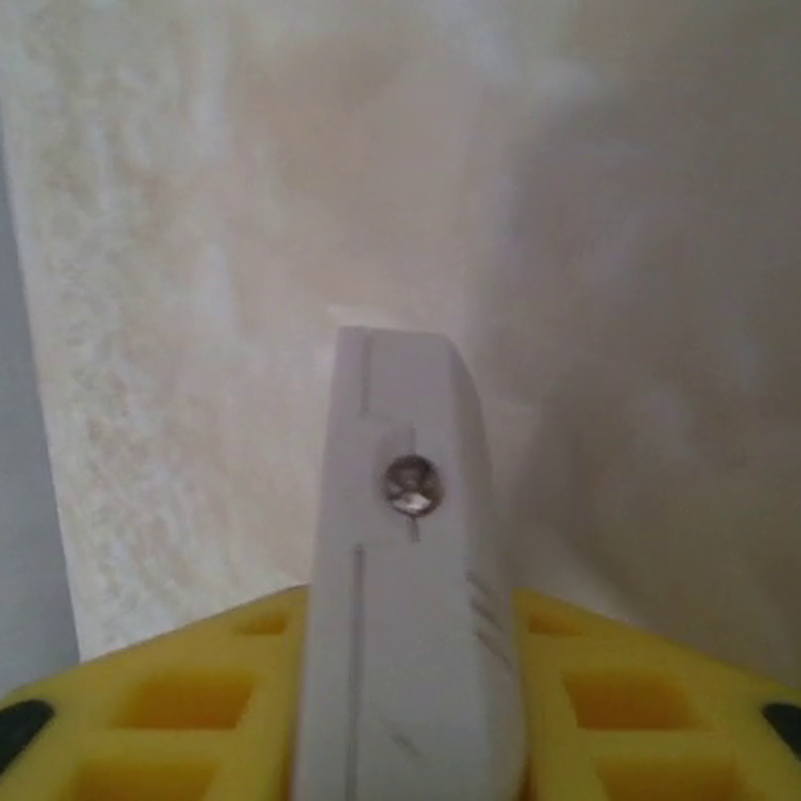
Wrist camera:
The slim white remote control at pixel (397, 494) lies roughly 0.030m from the fingertips.
